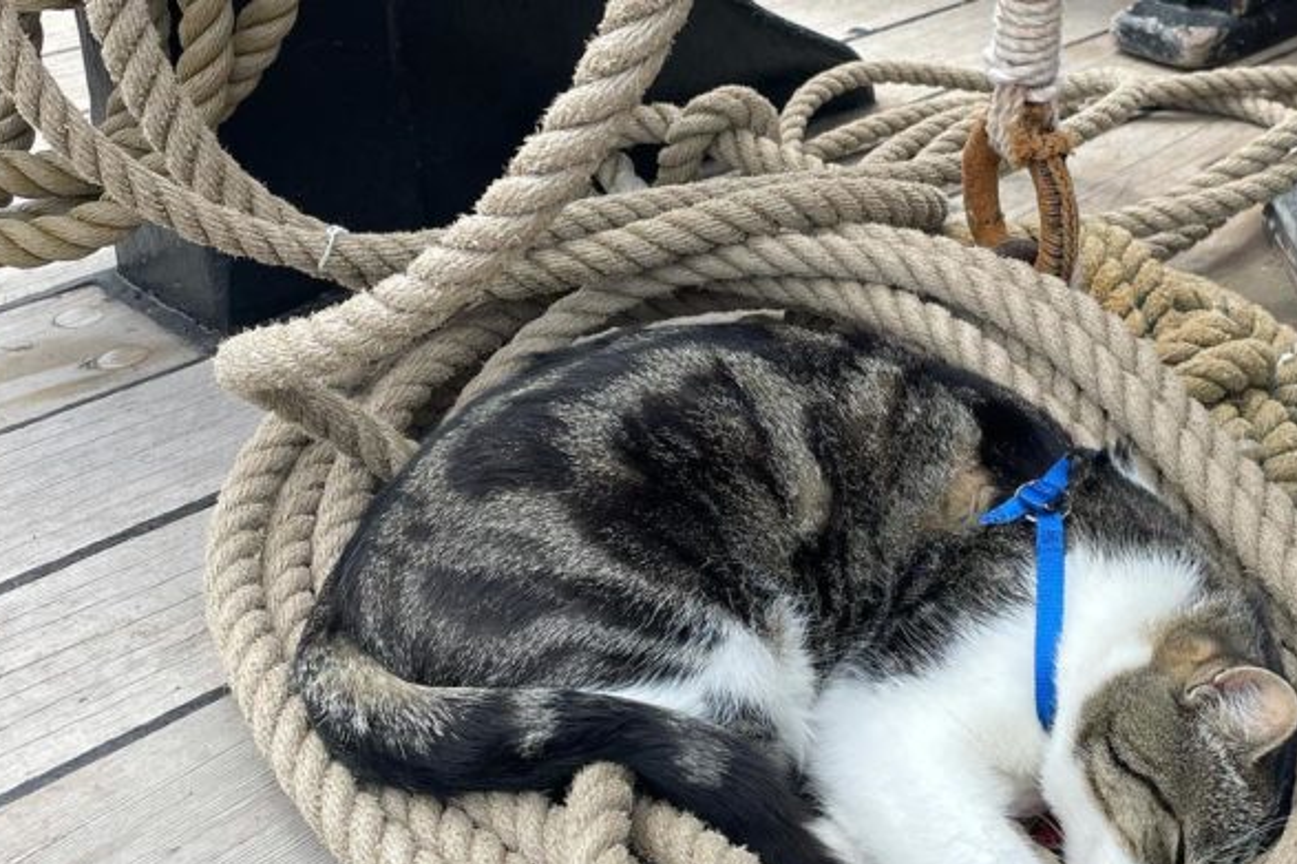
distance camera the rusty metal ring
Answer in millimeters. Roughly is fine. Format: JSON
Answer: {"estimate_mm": 991}
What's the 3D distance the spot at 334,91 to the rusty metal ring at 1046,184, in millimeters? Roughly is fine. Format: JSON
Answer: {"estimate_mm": 384}
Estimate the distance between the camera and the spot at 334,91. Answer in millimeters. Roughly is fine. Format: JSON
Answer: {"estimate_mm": 1123}
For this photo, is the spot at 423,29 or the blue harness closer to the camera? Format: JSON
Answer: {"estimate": "blue harness"}
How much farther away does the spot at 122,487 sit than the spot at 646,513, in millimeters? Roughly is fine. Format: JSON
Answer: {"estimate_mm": 151}
